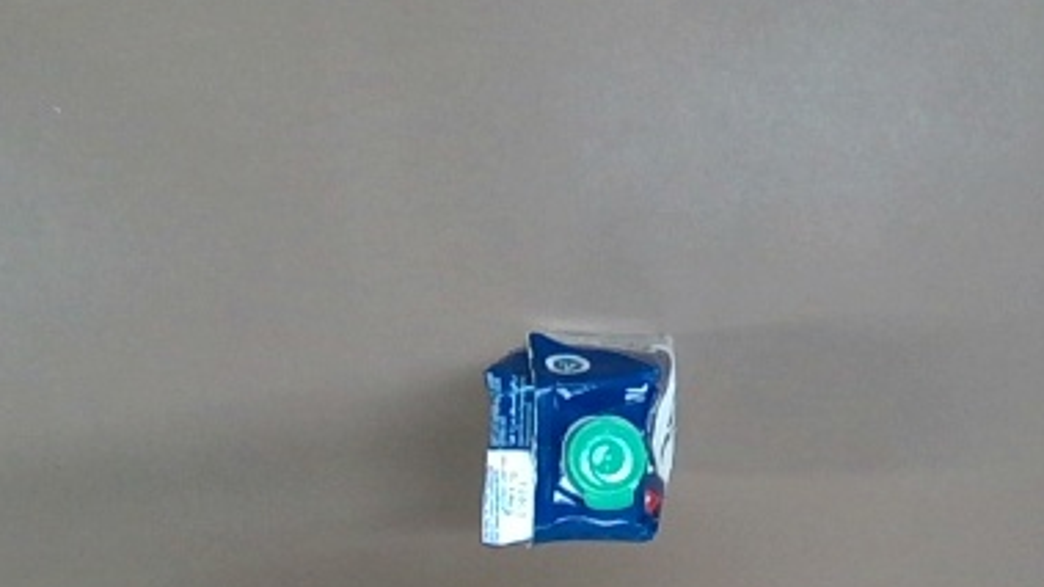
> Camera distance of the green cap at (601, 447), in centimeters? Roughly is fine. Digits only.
41
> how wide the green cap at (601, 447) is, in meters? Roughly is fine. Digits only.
0.03
